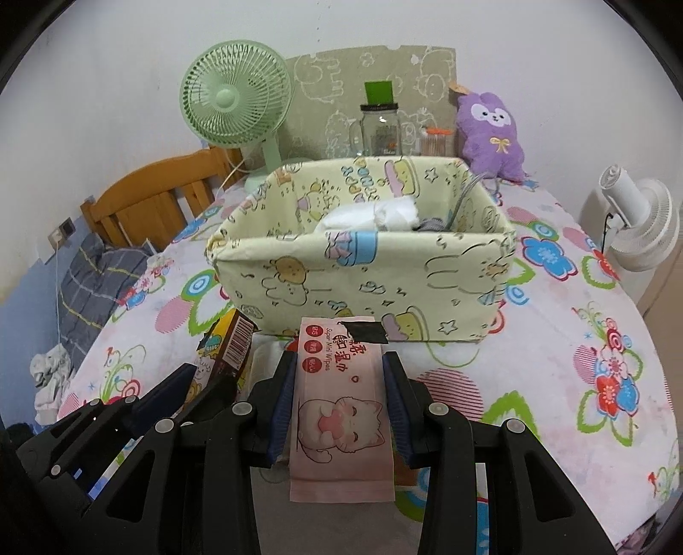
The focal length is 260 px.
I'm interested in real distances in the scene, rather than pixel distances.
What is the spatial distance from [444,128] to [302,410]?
25.08 inches

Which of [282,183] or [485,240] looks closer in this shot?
[485,240]

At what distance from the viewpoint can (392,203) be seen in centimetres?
20.4

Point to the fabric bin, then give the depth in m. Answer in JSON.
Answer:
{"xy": [367, 289], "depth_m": 0.158}

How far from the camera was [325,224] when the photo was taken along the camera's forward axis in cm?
22.1

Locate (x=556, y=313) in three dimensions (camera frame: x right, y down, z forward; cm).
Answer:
(20.3, 2.0, 18.4)

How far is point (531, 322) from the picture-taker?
0.186m

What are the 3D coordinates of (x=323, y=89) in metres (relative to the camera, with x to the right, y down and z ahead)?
(-0.038, -0.466, 0.473)

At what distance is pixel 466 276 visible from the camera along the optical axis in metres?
0.138

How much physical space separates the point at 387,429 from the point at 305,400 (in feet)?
0.117

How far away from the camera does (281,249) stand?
5.60 inches

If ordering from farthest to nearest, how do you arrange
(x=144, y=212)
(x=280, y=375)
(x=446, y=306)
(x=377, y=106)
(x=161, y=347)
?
1. (x=144, y=212)
2. (x=377, y=106)
3. (x=161, y=347)
4. (x=446, y=306)
5. (x=280, y=375)

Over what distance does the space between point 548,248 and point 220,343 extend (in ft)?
1.182

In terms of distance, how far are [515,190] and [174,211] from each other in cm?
95.3

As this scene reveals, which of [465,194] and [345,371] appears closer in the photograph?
[345,371]

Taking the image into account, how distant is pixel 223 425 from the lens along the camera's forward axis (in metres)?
0.067

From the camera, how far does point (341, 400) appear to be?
101 millimetres

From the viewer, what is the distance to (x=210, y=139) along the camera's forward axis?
1.281ft
